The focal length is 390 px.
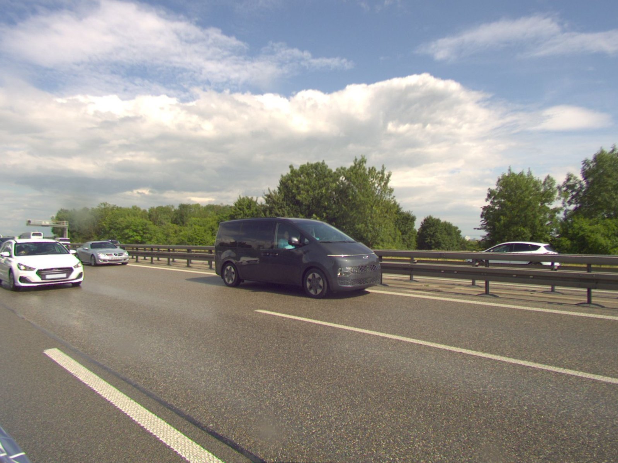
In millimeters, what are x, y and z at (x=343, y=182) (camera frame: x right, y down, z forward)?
(4255, -5971, 48171)

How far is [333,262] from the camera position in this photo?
916 cm

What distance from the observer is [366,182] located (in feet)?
137

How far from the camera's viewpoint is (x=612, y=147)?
32321 mm

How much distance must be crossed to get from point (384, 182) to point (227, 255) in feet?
115

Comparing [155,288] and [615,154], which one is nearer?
[155,288]

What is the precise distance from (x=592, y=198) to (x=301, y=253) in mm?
32489

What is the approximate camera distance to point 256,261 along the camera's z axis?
33.7ft

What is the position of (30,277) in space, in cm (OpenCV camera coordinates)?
(-797, 130, 1068)

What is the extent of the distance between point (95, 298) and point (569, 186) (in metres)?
36.3

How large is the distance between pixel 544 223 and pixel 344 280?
27964 mm

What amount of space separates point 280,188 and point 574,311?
154 ft

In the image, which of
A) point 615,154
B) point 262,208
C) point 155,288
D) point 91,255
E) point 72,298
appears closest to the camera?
point 72,298

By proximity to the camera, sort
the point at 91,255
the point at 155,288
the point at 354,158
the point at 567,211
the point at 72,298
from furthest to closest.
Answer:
the point at 354,158
the point at 567,211
the point at 91,255
the point at 155,288
the point at 72,298

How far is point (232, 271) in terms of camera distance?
11.1 meters

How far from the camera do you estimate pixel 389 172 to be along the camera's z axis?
43897 mm

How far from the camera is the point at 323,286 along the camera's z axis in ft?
29.3

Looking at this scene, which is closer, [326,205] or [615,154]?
[615,154]

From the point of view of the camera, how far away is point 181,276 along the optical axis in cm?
1445

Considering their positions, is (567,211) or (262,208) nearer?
(567,211)

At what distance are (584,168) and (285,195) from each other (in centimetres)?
3198

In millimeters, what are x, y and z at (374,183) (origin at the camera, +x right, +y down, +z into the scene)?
(7040, -5063, 42173)

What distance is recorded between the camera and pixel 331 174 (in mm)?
49856
